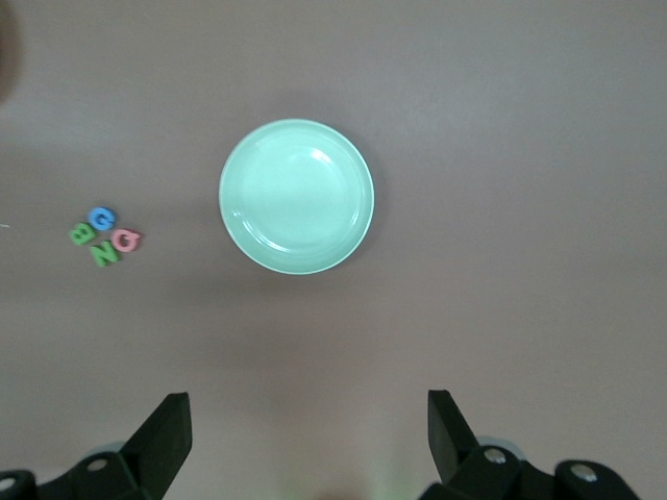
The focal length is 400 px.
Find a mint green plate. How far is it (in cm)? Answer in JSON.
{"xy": [297, 198], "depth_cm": 53.7}
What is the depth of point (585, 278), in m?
0.551
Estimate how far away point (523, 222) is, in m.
0.536
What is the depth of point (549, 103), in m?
0.500
